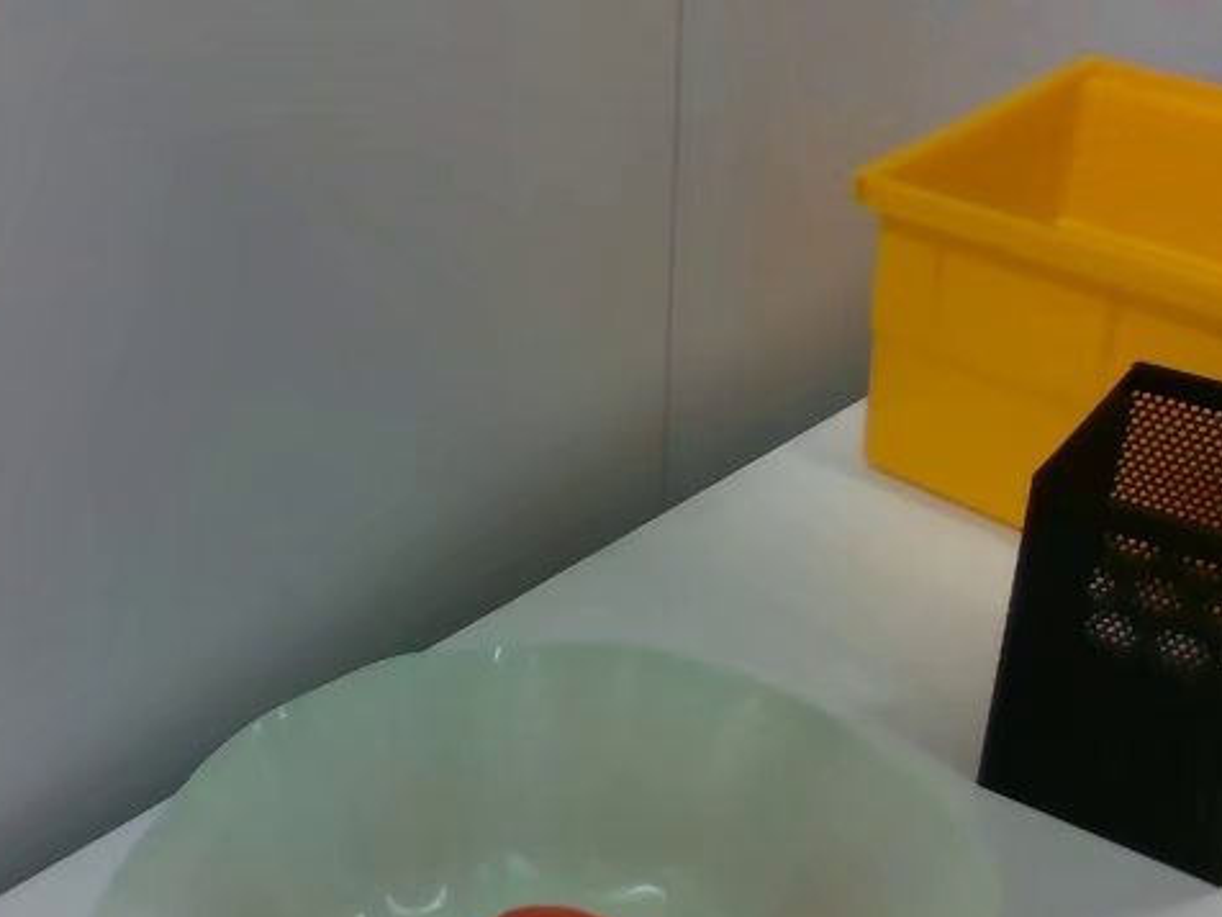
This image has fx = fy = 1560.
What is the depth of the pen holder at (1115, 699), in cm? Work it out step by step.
True span ≈ 12.1 cm
Edge pixels: (1107, 396), (1107, 836)
Apparent span = 836 - 396 = 440 px
Distance = focal length × true span / apparent span = 1560 × 12.1 / 440 = 42.9 cm
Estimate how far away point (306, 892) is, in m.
0.422
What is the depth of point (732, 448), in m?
0.658
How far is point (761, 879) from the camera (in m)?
0.417
